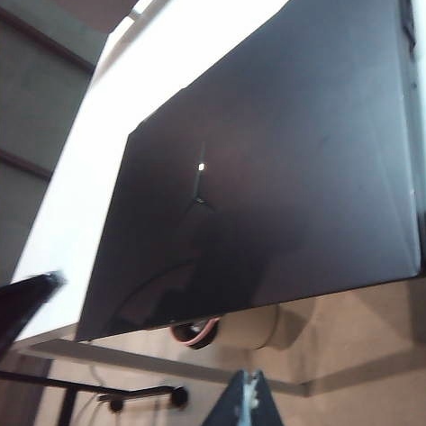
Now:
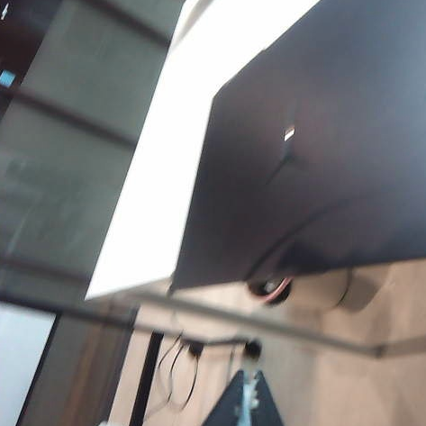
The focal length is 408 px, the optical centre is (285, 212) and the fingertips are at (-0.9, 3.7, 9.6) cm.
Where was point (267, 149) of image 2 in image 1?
[180, 187]
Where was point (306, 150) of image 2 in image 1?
[215, 190]
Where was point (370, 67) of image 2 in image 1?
[274, 113]
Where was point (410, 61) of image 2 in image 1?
[306, 111]
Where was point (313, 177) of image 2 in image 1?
[221, 217]
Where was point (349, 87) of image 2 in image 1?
[256, 131]
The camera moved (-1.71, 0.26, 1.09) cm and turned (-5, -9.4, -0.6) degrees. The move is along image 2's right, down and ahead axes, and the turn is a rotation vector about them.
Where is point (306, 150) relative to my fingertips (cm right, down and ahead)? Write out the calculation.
Same point in image 1: (215, 190)
Lens distortion: small
With the camera's turn undone = (215, 190) rotated by (5, 9.4, 0.6) degrees = (283, 154)
Shift in x = 283 − 306 = -23 px
Pixels from centre = 283 − 285 = -2 px
Depth = (focal length × move right − pixels from centre × move ahead) / shift = (408 × (-1.71) − (-2) × 1.09) / (-23) = (-697.68 − (-2.18)) / (-23) = -695.5 / (-23) = 30.2 cm
Right of the camera = (x − centre x) × depth / focal length = (306 − 285) × 30.2 / 408 = 1.6 cm
Down from the camera = (y − centre y) × depth / focal length = (150 − 212) × 30.2 / 408 = -4.6 cm
From the fingertips = (right, down, depth) − fingertips = (1.6, -4.6, 30.2) − (-0.9, 3.7, 9.6) = (2.5, -8.3, 20.6) cm
Between the fingers? no
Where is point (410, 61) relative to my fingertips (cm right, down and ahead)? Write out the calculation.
Same point in image 1: (306, 111)
Lens distortion: small
With the camera's turn undone = (306, 111) rotated by (5, 9.4, 0.6) degrees = (377, 70)
Shift in x = 377 − 410 = -33 px
Pixels from centre = 377 − 285 = 92 px
Depth = (focal length × move right − pixels from centre × move ahead) / shift = (408 × (-1.71) − 92 × 1.09) / (-33) = (-697.68 − 100.28) / (-33) = -797.96 / (-33) = 24.2 cm
Right of the camera = (x − centre x) × depth / focal length = (410 − 285) × 24.2 / 408 = 7.4 cm
Down from the camera = (y − centre y) × depth / focal length = (61 − 212) × 24.2 / 408 = -9.0 cm
From the fingertips = (right, down, depth) − fingertips = (7.4, -9.0, 24.2) − (-0.9, 3.7, 9.6) = (8.3, -12.7, 14.6) cm
Between the fingers? no
